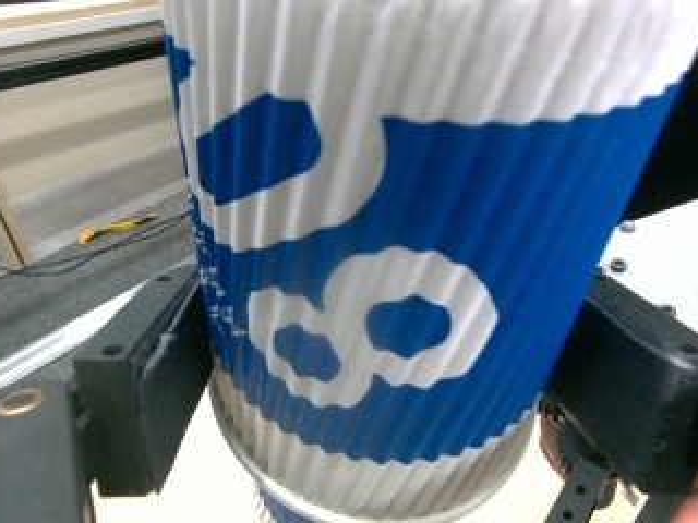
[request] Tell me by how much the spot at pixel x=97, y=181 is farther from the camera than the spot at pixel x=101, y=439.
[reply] Taking the spot at pixel x=101, y=439 as the reference, the spot at pixel x=97, y=181 is farther away by 1.625 m.
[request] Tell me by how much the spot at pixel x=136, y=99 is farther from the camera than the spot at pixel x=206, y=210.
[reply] Taking the spot at pixel x=206, y=210 as the reference, the spot at pixel x=136, y=99 is farther away by 1.531 m.
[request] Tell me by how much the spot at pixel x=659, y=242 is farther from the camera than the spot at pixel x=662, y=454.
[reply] Taking the spot at pixel x=662, y=454 as the reference, the spot at pixel x=659, y=242 is farther away by 0.087 m.
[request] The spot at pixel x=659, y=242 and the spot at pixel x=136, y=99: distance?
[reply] As the crow flies, the spot at pixel x=659, y=242 to the spot at pixel x=136, y=99 is 1.749 m.
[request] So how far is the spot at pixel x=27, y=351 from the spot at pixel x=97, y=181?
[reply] The estimated distance from the spot at pixel x=97, y=181 to the spot at pixel x=27, y=351 is 0.697 m.
